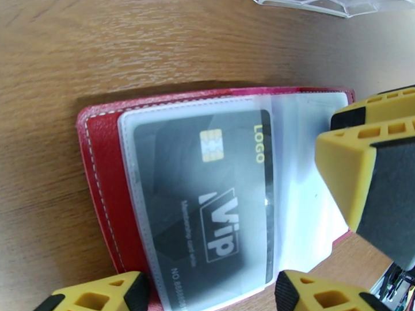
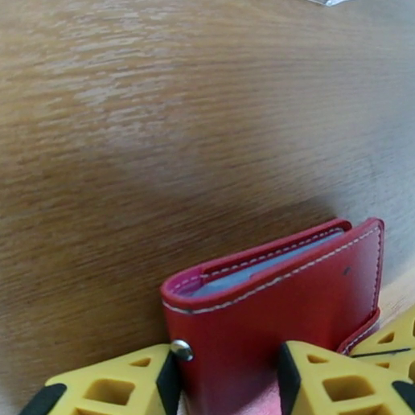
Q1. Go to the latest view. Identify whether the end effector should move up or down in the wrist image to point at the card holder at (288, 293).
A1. Up.

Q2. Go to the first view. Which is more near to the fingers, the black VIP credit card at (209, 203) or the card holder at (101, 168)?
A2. The black VIP credit card.

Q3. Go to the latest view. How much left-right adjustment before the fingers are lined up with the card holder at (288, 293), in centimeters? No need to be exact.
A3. 1 cm to the right.

